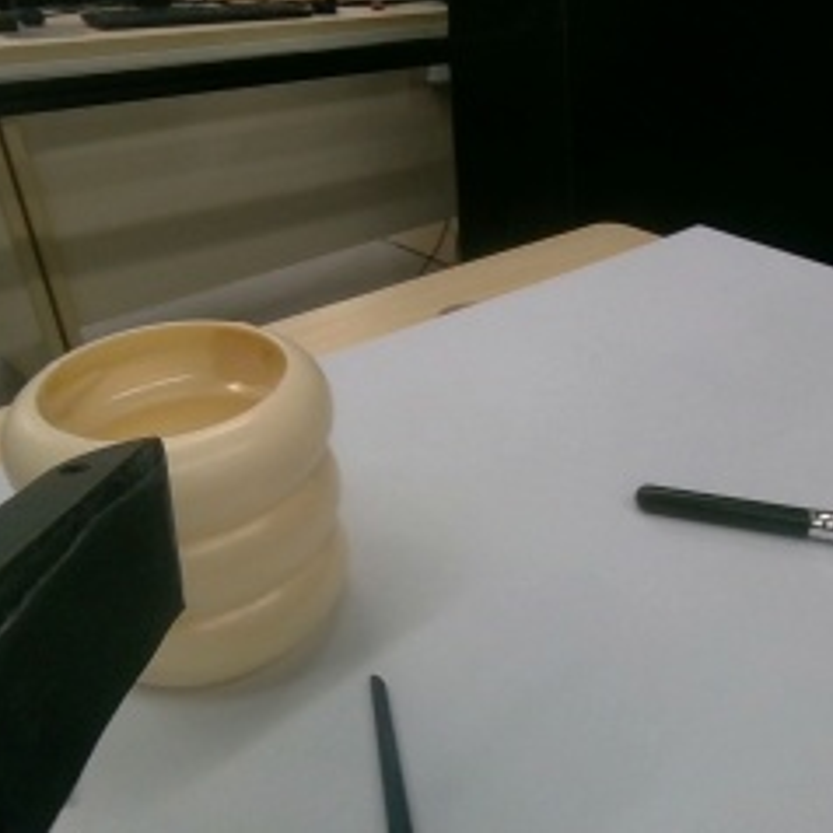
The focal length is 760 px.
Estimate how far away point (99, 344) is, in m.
0.26
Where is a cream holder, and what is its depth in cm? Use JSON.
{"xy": [208, 386], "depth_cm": 29.1}
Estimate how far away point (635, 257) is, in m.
0.61
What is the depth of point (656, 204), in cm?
140.8
